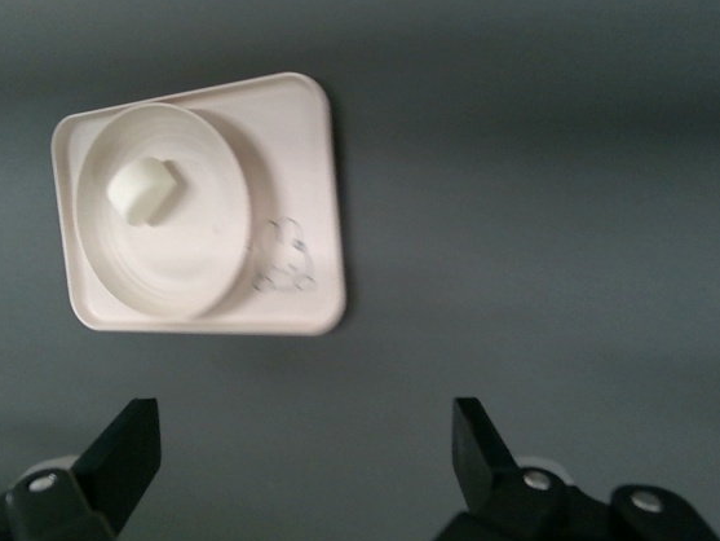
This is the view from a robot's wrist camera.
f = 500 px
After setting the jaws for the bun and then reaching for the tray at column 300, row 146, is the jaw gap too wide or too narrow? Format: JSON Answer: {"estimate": "too narrow"}
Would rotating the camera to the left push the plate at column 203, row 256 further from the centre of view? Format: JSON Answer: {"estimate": "no"}
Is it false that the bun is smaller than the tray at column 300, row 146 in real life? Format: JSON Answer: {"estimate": "no"}
